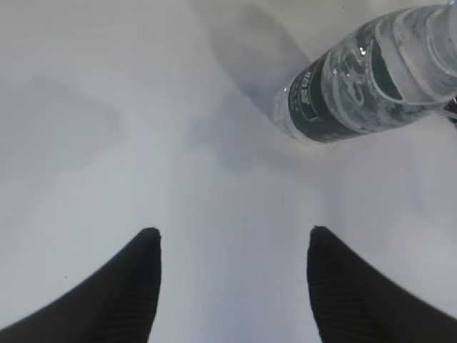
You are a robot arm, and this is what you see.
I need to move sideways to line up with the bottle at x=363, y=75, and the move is 6.4 cm to the right.
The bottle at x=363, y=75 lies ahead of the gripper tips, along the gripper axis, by 7.8 cm.
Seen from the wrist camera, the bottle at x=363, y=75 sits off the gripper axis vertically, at 4.9 cm up.
